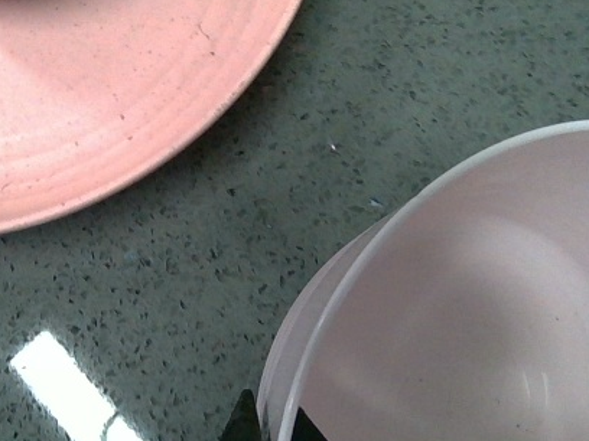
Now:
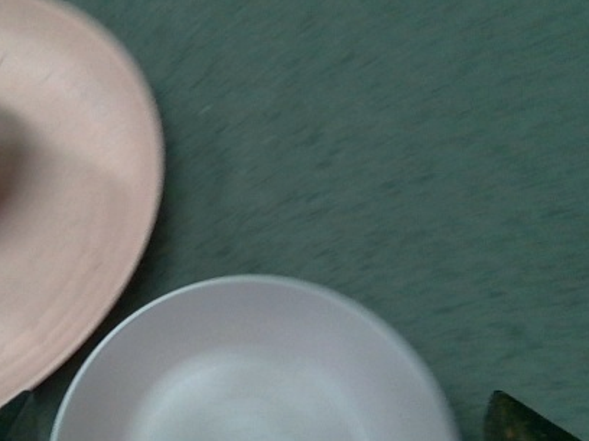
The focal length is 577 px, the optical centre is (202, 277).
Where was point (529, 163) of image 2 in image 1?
out of view
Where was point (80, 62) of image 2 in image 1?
out of view
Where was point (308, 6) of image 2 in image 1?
out of view
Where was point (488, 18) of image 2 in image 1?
out of view
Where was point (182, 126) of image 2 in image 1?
out of view
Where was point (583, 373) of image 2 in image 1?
out of view
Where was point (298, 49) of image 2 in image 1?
out of view
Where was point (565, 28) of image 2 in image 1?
out of view
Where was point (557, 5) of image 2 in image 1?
out of view
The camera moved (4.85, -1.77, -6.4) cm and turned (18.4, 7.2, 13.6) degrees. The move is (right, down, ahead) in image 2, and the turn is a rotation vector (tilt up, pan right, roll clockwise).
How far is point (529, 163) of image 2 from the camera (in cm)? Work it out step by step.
Match in image 1: out of view, so can't triangulate
Depth ≈ 29.9 cm
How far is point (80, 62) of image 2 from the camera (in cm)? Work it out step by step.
Match in image 1: out of view, so can't triangulate
Depth ≈ 29.7 cm
